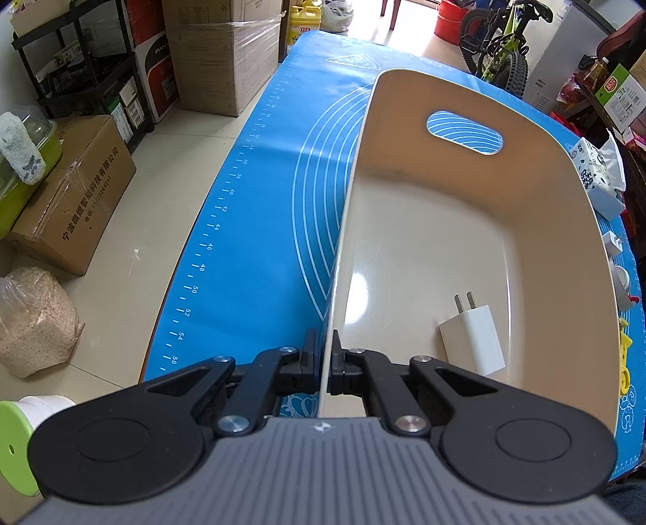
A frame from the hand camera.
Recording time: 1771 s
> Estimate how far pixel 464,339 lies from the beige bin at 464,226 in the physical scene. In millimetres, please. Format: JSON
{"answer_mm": 134}
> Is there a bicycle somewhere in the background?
Yes, near the top right
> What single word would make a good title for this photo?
Clutter
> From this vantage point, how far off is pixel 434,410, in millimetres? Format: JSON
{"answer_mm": 72}
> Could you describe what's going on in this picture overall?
A black two-jawed gripper is held over a blue-covered table, with one jaw inside and one outside the near wall of an open container. Around the table is a cluttered tiled room with cardboard boxes, a black rack and a bicycle.
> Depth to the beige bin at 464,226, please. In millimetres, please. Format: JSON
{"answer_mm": 288}
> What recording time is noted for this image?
1771 s
